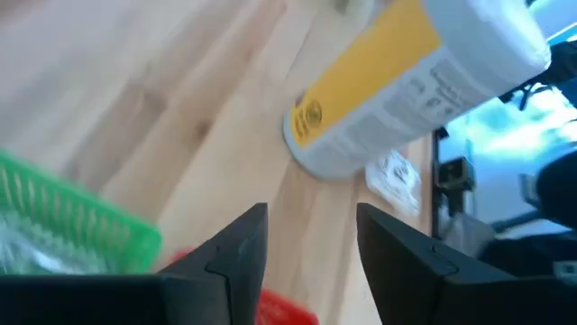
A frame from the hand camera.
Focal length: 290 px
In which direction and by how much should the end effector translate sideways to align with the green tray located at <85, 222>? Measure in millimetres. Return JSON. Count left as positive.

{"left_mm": 139}

